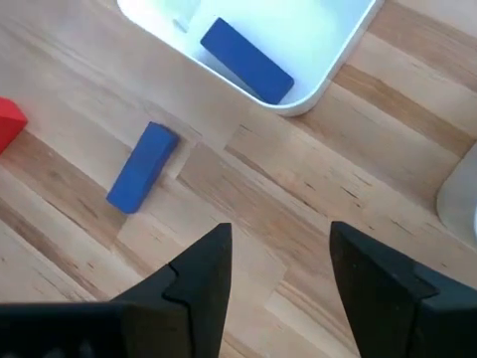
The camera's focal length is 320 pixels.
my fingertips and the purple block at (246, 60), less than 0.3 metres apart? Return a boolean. true
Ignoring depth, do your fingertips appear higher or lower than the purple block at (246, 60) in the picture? lower
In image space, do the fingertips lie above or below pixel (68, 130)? below
